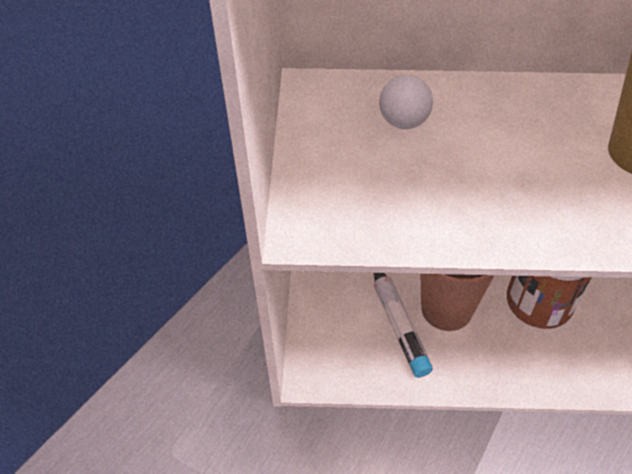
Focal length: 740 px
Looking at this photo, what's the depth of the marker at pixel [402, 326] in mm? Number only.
682

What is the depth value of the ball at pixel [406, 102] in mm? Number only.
524

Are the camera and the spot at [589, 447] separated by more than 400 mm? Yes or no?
yes

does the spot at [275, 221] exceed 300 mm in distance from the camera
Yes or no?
yes

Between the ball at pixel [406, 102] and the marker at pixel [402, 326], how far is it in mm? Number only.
239

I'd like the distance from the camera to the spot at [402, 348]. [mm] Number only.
677

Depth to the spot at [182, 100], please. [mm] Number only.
2097

